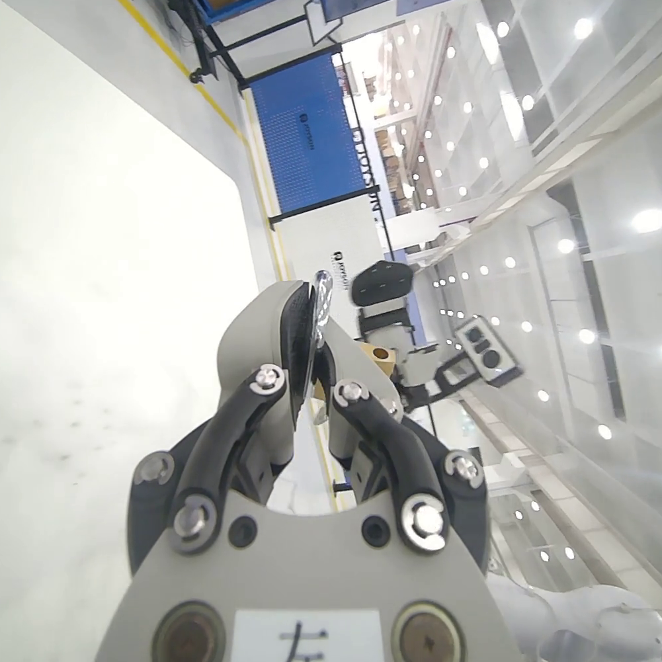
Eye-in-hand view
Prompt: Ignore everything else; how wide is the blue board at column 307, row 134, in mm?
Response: around 806 millimeters

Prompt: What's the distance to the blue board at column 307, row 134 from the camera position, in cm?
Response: around 294.3 centimeters

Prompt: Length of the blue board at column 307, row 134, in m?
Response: around 1.292 meters

